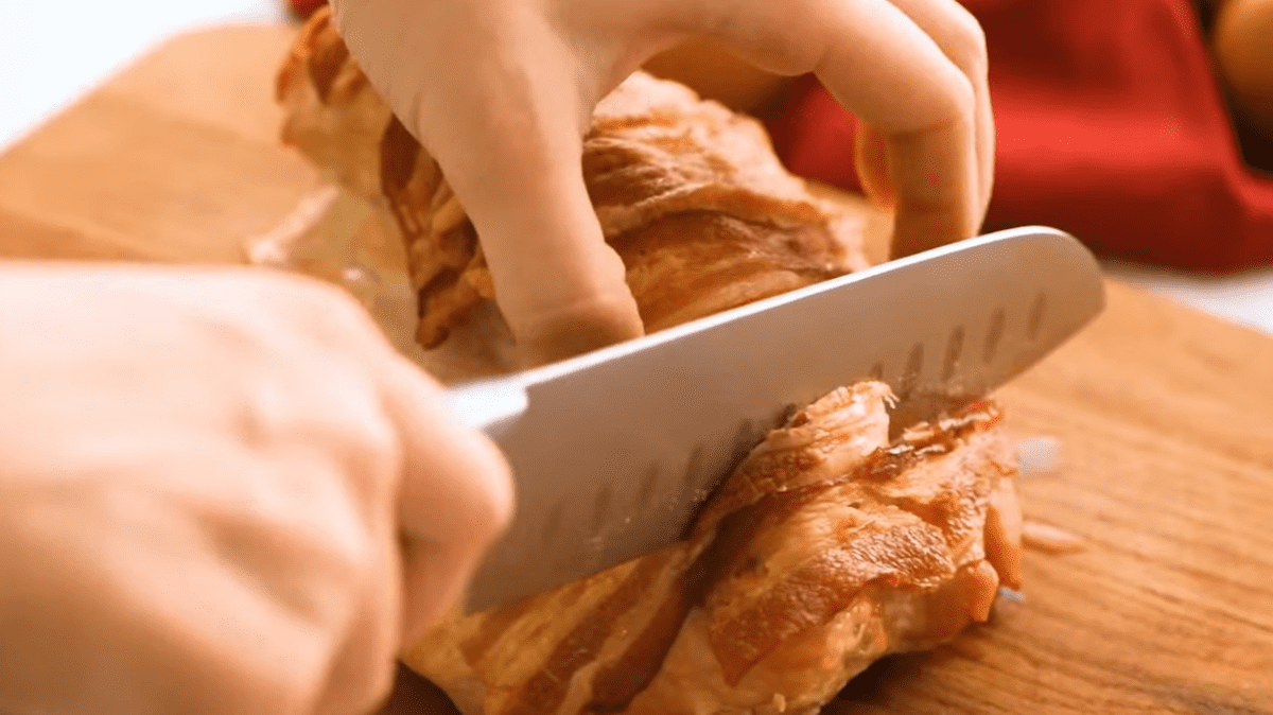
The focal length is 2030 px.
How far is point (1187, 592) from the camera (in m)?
0.464
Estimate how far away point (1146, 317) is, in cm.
55.6
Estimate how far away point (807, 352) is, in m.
0.395
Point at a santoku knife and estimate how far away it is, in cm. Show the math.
Location: (745, 384)
Edge pixels: (470, 588), (1091, 257)
Apparent size = sqrt((1091 - 470)**2 + (588 - 257)**2) = 704 px
Actual size ~ 13.5 cm
Depth = focal length * actual size / apparent size = 2030 * 13.5 / 704 = 38.9 cm
